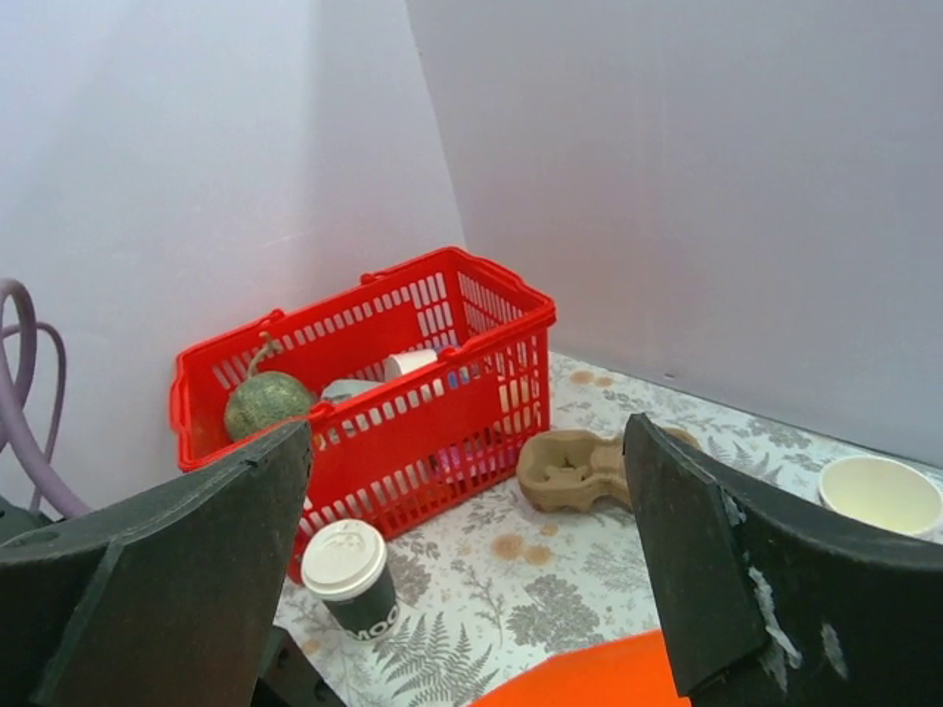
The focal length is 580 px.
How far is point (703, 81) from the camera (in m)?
0.650
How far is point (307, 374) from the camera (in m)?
0.878
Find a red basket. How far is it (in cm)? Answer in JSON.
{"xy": [420, 442], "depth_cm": 68.3}
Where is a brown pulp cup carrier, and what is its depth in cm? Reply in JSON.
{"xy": [568, 467], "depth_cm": 74.8}
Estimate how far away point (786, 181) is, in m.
0.639
